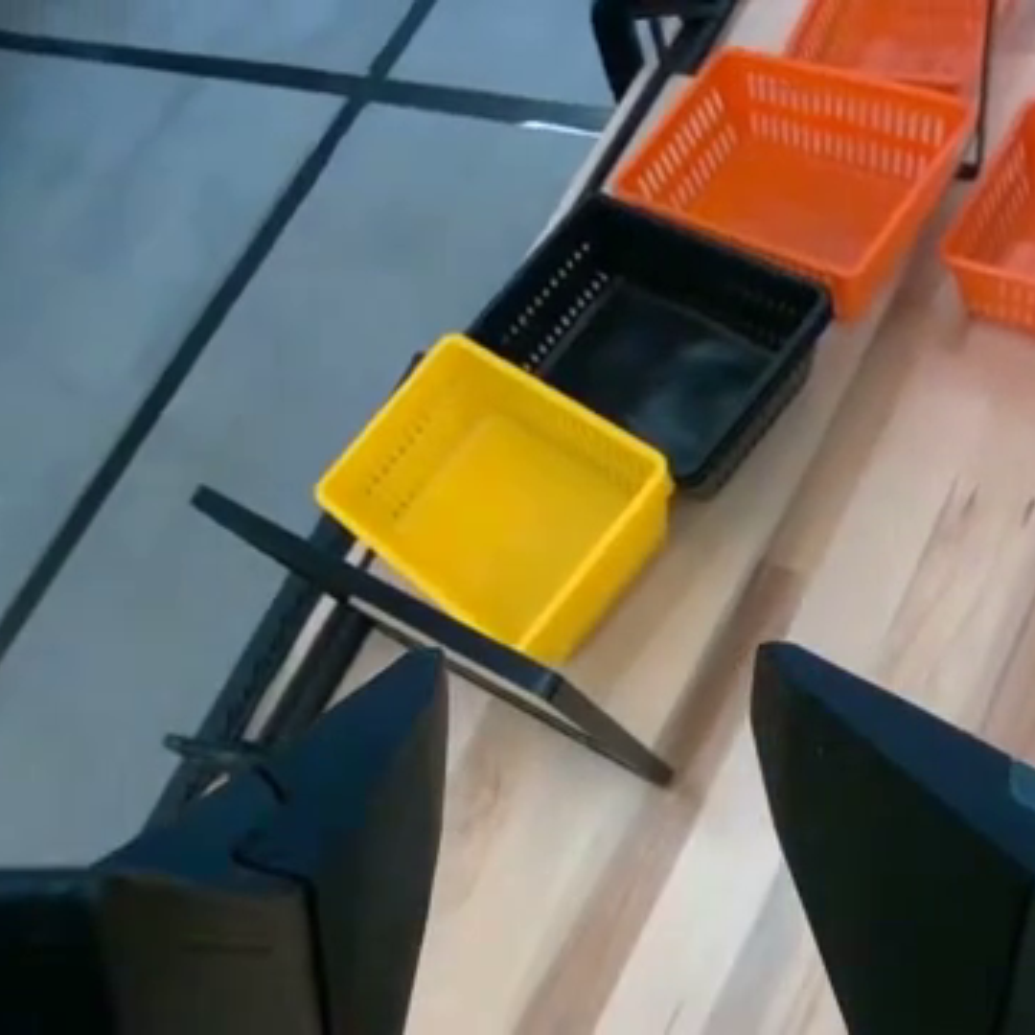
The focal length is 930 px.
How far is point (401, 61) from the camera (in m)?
2.232
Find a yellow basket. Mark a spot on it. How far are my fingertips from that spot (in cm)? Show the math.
Where the fingertips would meet: pixel (598, 690), depth ≈ 11.0 cm
Yellow basket: pixel (493, 487), depth ≈ 50.8 cm
Ahead = object depth − fingertip depth = 50.8 − 11.0 = 39.8 cm
Right of the fingertips ≈ -2.1 cm
Down from the fingertips ≈ -4.1 cm
Distance = √(ahead² + right² + down²) = √(39.8² + (-2.1)² + (-4.1)²) = 40.1 cm
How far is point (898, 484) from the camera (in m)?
0.492
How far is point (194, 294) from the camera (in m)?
2.141
